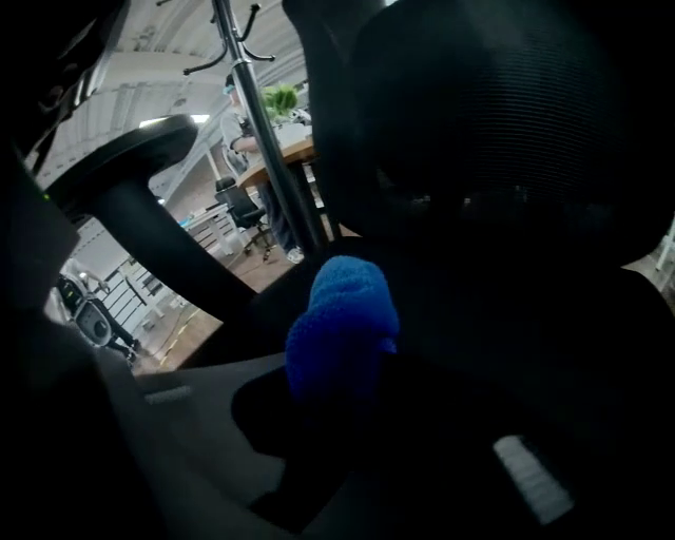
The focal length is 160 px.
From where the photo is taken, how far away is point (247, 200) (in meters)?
1.918

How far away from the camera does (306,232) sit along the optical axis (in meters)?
0.417

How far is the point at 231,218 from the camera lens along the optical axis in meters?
1.814

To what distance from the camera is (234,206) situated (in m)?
1.819

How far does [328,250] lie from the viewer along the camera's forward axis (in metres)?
0.223

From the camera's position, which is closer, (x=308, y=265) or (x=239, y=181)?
(x=308, y=265)

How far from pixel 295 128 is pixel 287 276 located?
605 millimetres

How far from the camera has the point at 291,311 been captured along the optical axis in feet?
0.483

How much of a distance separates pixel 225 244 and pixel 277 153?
247.5 centimetres

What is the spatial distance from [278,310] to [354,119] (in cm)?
21.5

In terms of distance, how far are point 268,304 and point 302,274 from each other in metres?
0.053

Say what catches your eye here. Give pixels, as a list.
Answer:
- cloth (343, 327)
- backrest (506, 159)

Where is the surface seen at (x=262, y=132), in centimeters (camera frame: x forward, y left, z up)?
(27.1, 17.2, 30.2)

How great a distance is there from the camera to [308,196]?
47.8cm

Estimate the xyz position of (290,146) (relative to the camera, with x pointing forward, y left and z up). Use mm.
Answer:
(397, 145, 364)

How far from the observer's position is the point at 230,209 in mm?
1771
